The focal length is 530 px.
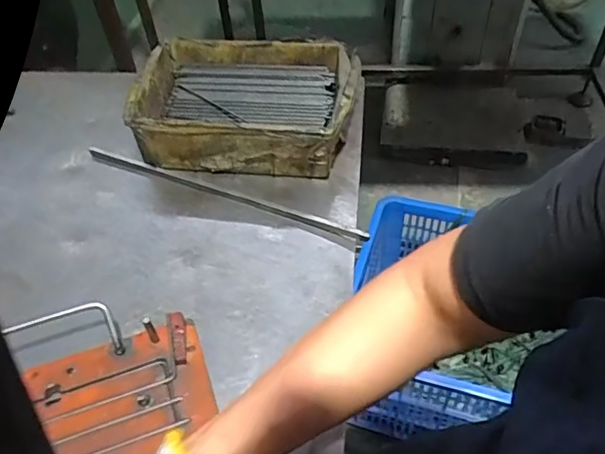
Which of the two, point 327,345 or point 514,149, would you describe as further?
point 514,149

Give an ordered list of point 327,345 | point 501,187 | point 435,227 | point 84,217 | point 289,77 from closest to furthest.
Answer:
point 327,345, point 84,217, point 289,77, point 435,227, point 501,187

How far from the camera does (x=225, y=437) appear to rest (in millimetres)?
314

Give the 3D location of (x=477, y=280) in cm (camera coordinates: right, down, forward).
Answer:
(10.0, 3.0, 30.4)

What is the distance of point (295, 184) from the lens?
0.613m

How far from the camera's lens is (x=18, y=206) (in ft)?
1.952

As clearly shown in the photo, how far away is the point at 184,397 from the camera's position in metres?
0.444

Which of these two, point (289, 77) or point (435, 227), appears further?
point (435, 227)

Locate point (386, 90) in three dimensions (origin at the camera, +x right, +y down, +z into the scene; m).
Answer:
(0.283, -0.460, 1.791)

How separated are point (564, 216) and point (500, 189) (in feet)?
4.535

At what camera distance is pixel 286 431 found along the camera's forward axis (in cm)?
32.4

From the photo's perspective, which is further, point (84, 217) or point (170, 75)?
point (170, 75)

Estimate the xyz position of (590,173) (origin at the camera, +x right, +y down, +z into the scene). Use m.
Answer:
(0.138, -0.025, 0.255)

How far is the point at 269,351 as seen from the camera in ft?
1.590

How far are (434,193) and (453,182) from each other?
0.061 meters

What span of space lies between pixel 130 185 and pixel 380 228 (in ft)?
2.176

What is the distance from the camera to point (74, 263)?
0.549 m

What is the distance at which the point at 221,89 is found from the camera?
67.8 cm

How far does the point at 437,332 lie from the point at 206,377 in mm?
212

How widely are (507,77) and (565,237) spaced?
1.623m

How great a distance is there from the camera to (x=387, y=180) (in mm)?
1576

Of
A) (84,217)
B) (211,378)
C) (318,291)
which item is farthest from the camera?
(84,217)

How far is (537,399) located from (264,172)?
421 millimetres
